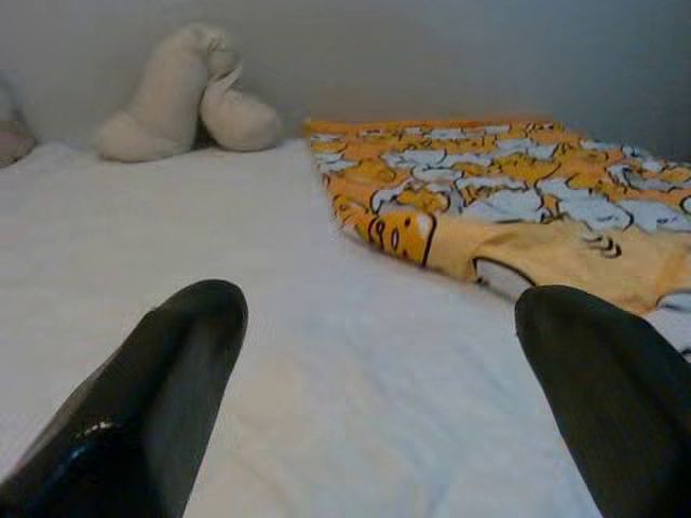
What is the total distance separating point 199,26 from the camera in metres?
1.10

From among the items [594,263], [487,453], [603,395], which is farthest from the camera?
[594,263]

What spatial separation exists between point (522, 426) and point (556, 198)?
52.7cm

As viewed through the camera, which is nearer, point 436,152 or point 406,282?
point 406,282

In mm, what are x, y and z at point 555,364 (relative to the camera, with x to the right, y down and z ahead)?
(42, 21, 89)

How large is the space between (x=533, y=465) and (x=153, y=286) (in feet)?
1.48

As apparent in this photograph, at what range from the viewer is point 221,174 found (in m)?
0.96

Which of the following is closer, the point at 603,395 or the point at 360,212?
the point at 603,395

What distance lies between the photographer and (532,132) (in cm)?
121.1

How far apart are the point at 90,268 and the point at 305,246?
288 millimetres

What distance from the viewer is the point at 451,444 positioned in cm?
33.3

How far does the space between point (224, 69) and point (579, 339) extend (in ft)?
3.94

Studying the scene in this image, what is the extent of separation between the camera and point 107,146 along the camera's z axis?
3.533ft

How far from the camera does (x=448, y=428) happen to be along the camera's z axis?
1.129 ft

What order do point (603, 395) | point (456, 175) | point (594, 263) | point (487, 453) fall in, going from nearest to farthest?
point (603, 395) → point (487, 453) → point (594, 263) → point (456, 175)

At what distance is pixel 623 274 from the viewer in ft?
1.57

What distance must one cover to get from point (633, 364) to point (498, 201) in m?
0.73

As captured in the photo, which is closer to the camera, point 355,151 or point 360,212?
point 360,212

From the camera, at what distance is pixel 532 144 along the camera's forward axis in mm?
1096

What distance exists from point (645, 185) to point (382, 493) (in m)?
0.78

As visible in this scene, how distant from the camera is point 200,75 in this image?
1096 mm

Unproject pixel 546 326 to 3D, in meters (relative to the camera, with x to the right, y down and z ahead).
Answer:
(0.041, 0.014, 0.093)

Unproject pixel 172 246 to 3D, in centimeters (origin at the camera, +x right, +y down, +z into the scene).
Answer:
(-25.7, -2.0, 64.6)
